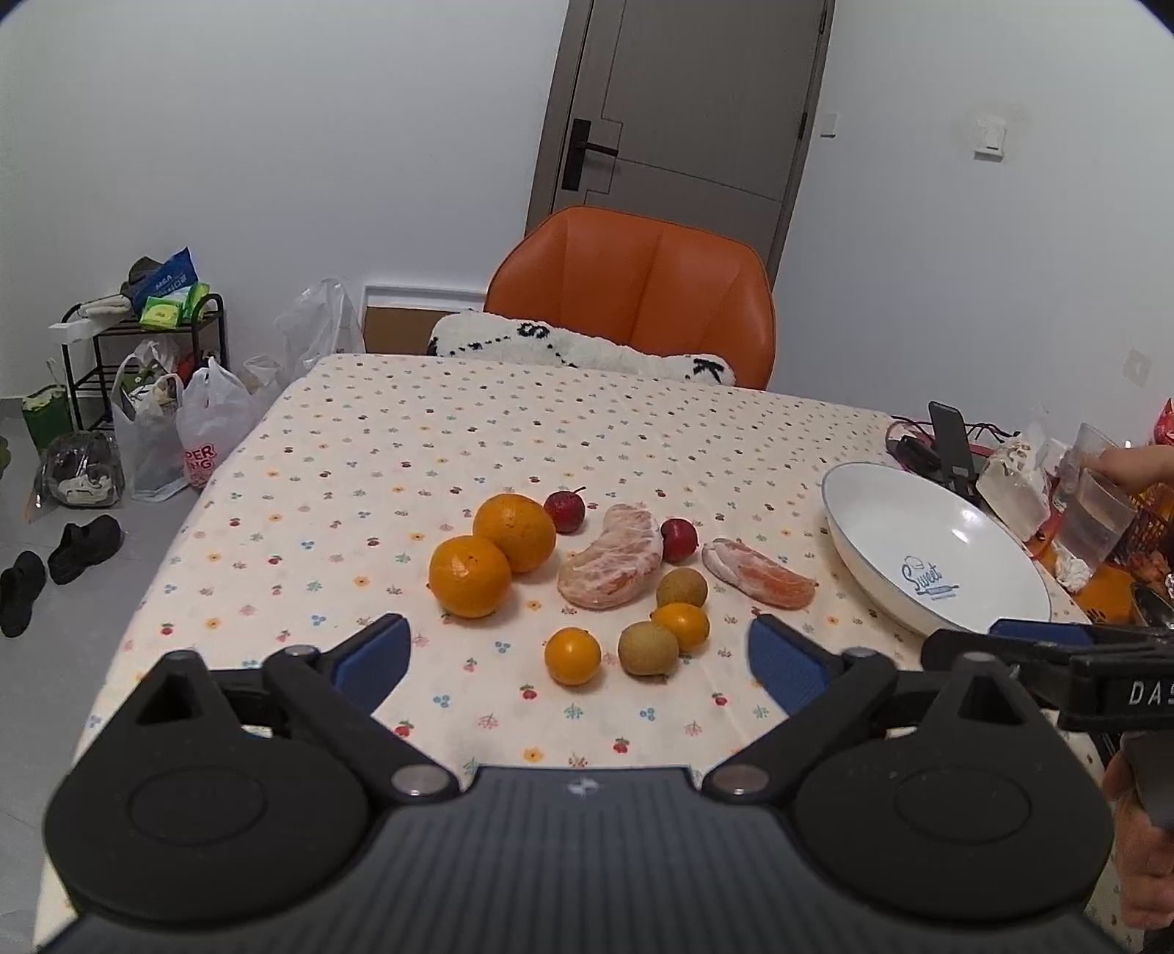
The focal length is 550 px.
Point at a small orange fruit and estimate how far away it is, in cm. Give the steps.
Pixel: (467, 571)
Endpoints: (428, 577), (511, 577)
Size in the image = 511 − 428 = 83 px
True size ≈ 3.8 cm
Depth = focal length × true size / size in the image = 550 × 3.8 / 83 = 25.2 cm
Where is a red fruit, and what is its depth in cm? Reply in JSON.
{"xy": [679, 534], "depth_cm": 31.5}
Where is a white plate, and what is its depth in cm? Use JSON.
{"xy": [927, 555], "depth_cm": 36.9}
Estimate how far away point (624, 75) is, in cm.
132.6
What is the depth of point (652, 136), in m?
1.454
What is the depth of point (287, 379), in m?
1.456
